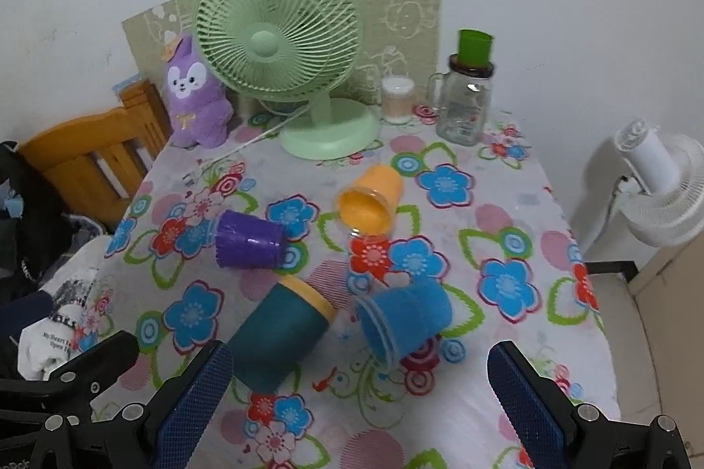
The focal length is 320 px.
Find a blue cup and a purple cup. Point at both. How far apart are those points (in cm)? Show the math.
Blue cup: pixel (402, 317), depth ≈ 26.5 cm
Purple cup: pixel (250, 244), depth ≈ 33.7 cm
Difference across the image ≈ 16.7 cm
Depth difference = 33.7 − 26.5 = 7.2 cm
Distance = √(difference across the image² + depth difference²) = √(16.7² + 7.2²) = 18.2 cm
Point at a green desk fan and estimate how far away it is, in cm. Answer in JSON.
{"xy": [279, 49], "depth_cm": 30.1}
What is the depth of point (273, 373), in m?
0.267
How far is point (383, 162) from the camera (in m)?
0.477
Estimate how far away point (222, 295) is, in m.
0.359
